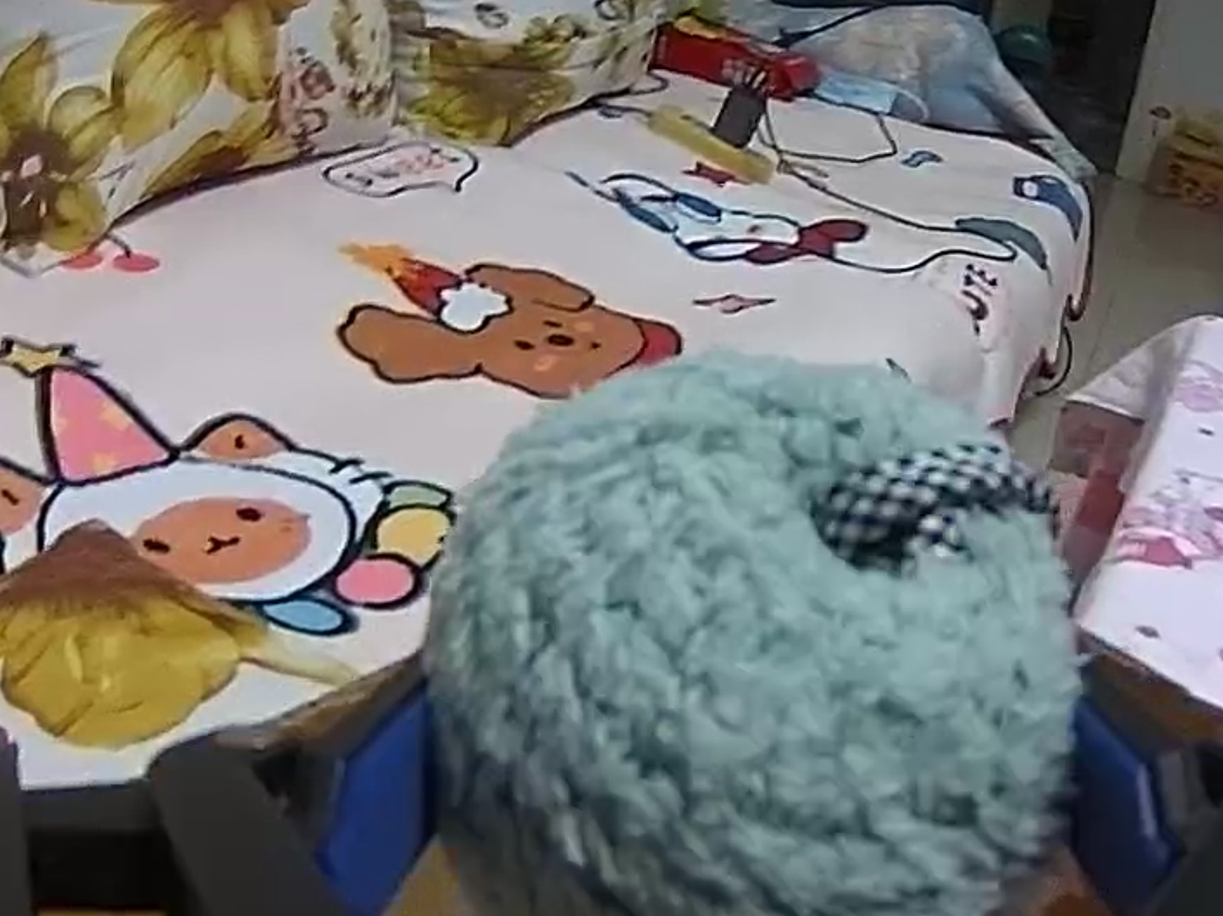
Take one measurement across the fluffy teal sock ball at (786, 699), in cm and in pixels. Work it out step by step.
True size ≈ 5.8 cm
Edges: (427, 692), (1075, 706)
Size in the image = √((1075 − 427)² + (706 − 692)²) = 648 px
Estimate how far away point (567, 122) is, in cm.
136.8
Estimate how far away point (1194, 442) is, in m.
0.664
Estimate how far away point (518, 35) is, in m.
1.233
